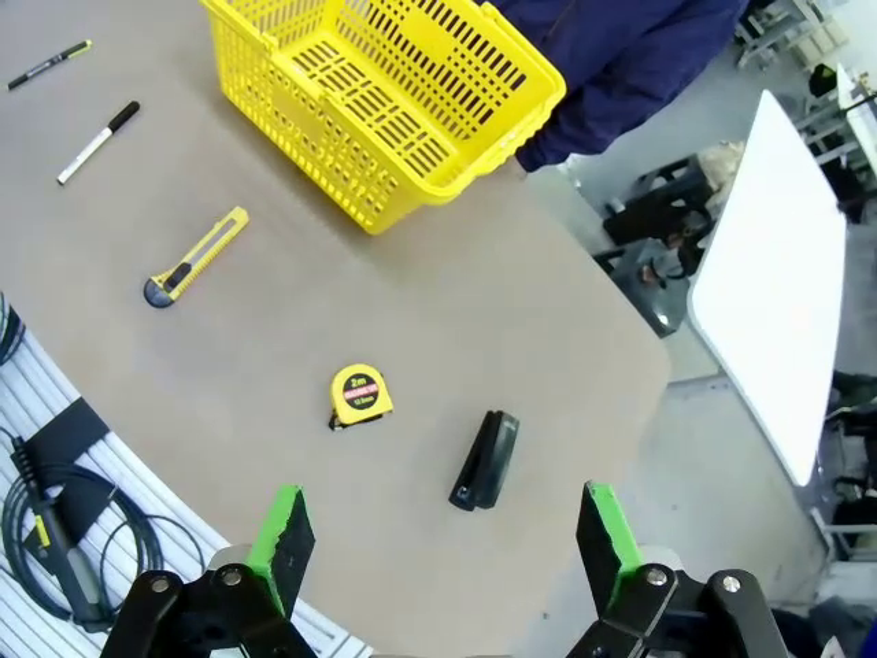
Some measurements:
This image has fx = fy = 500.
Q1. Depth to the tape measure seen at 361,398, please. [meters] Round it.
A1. 0.51 m

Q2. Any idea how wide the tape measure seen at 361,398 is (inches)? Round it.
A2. 2 in

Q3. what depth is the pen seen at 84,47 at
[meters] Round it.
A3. 0.46 m

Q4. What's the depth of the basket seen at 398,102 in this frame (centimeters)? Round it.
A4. 62 cm

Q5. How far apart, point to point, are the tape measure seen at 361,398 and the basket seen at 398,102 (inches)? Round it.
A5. 16 in

